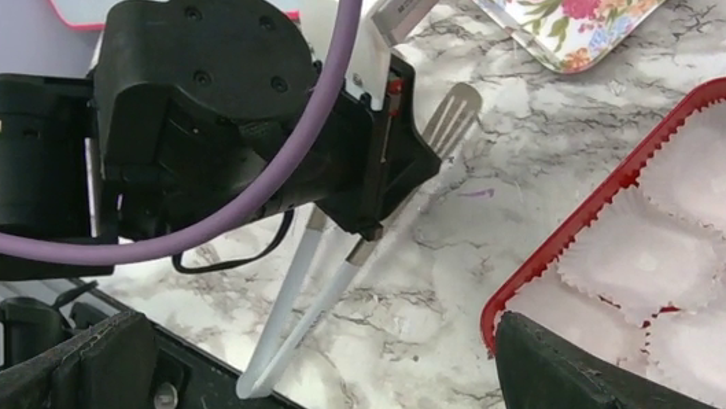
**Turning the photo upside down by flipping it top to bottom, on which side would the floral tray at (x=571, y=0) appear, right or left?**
Right

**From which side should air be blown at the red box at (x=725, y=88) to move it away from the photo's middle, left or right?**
Left

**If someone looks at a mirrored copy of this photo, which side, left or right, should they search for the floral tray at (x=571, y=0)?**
Left

